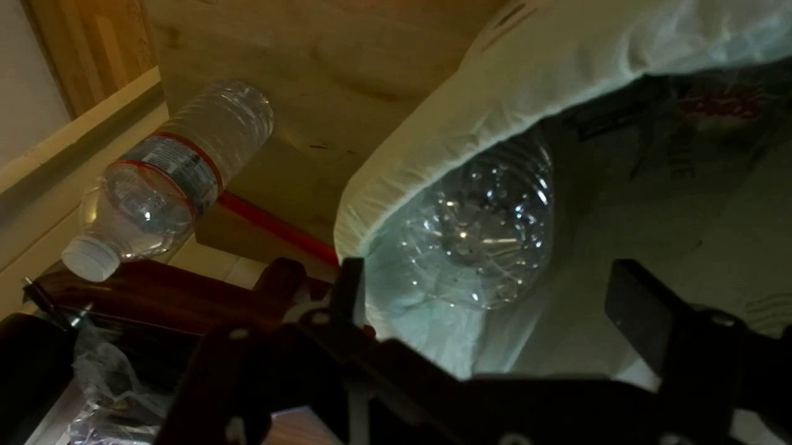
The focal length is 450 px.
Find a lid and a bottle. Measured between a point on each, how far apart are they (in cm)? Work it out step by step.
Lid: at (89, 257), depth ≈ 26.4 cm
Bottle: at (146, 199), depth ≈ 28.5 cm
Gap in the image plane ≈ 4.1 cm
Depth gap = 28.5 - 26.4 = 2.1 cm
Distance = √(gap in the image plane² + depth gap²) = √(4.1² + 2.1²) = 4.6 cm
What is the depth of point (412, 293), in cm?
20.0
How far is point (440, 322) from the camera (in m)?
0.208
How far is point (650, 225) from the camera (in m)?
0.258
